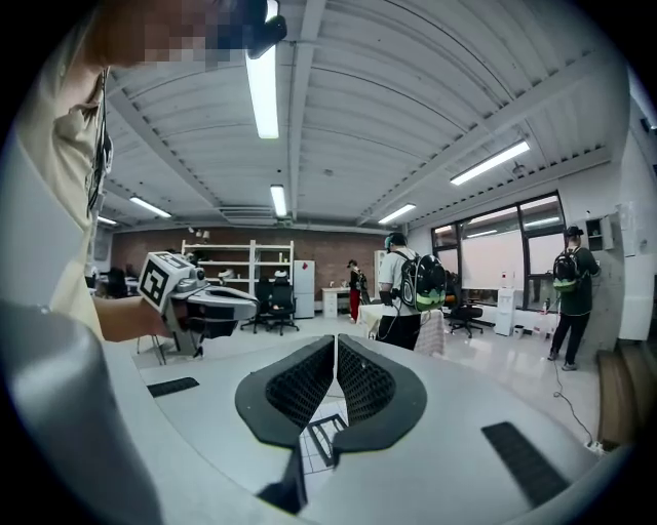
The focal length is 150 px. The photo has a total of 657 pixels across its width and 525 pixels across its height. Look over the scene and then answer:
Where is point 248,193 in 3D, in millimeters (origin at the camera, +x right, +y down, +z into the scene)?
(-1922, -1500, 3038)

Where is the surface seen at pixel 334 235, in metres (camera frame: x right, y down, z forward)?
(-0.041, -0.820, 4.973)

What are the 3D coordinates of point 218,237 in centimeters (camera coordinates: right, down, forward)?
(-367.1, -72.9, 416.7)

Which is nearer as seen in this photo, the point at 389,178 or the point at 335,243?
the point at 389,178

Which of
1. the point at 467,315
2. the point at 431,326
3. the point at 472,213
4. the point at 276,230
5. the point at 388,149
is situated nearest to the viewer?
the point at 431,326

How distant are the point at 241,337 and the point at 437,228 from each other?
5.812 m

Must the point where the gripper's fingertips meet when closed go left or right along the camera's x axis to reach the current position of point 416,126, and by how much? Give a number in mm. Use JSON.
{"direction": "right", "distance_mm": 966}

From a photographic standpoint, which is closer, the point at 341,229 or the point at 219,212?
the point at 219,212

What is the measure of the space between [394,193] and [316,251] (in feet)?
9.294

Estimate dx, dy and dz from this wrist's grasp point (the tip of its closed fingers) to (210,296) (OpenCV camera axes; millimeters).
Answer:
(-181, 2, 89)

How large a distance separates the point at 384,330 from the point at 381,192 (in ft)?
9.386

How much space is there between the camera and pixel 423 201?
11.238 feet

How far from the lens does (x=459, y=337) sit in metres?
2.214

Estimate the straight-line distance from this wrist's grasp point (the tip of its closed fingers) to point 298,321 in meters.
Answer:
4.009

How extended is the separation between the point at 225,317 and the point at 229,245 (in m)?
4.323

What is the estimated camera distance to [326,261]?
4.865 meters

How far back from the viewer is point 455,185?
8.160ft

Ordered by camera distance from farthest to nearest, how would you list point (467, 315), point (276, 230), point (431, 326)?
1. point (276, 230)
2. point (467, 315)
3. point (431, 326)

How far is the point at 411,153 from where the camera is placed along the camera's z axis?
1.863 metres

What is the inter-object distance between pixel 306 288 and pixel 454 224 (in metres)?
4.490

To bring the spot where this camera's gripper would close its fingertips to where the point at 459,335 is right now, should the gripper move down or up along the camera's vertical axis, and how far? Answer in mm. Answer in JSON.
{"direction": "down", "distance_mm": 1355}

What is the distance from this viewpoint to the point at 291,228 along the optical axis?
175.04 inches

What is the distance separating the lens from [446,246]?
404.3cm

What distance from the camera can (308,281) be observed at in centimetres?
401.6

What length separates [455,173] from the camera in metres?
2.135

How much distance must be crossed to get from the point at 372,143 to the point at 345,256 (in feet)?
11.707

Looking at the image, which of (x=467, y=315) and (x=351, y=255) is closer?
(x=467, y=315)
